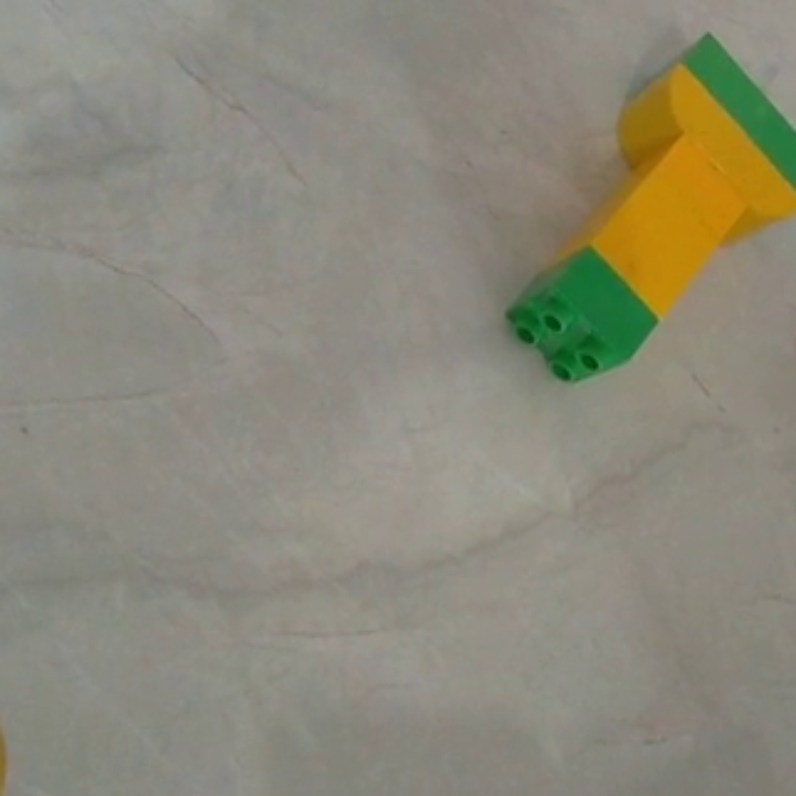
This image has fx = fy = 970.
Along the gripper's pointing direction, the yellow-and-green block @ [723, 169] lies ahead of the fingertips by 24.1 cm.
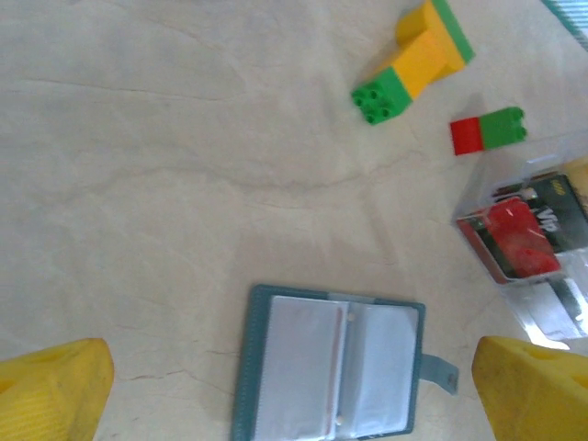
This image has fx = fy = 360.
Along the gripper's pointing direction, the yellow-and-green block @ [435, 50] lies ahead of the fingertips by 24.8 cm.
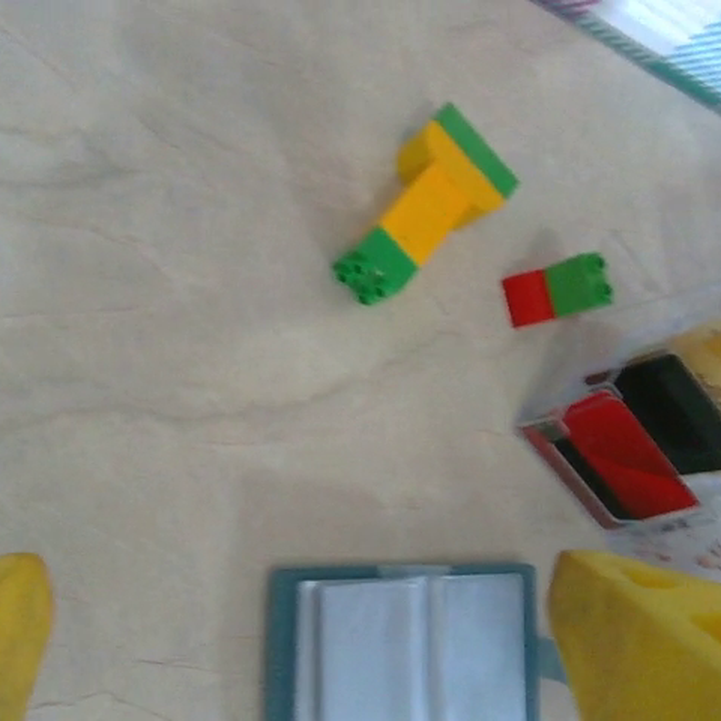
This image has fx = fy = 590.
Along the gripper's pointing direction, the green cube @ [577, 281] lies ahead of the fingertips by 25.6 cm.
